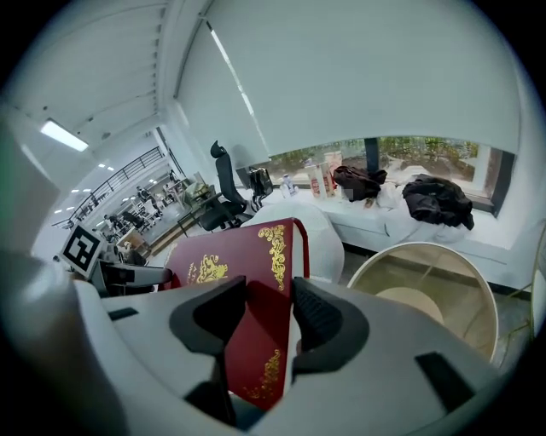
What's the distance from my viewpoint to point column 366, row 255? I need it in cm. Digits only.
81.1

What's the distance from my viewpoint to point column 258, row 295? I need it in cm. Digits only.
10.4

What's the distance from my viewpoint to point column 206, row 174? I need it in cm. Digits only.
249.1

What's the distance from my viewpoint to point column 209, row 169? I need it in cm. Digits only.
244.6

